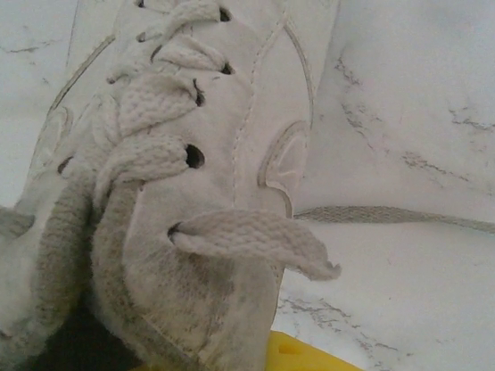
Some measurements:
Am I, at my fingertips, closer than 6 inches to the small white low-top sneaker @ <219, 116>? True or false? True.
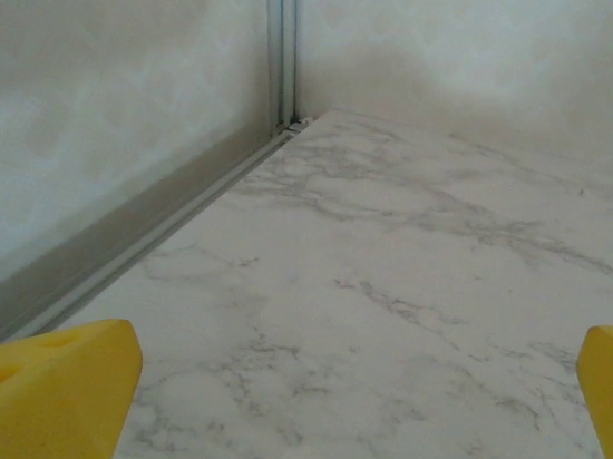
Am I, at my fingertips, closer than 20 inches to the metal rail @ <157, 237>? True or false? True.
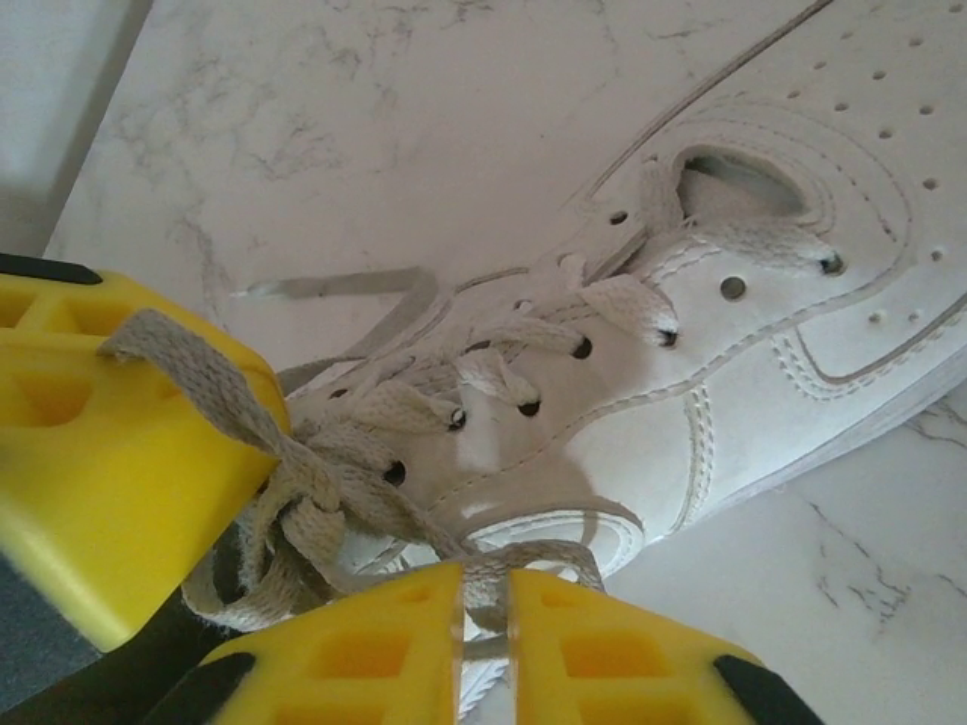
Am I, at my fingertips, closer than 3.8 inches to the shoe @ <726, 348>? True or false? True.
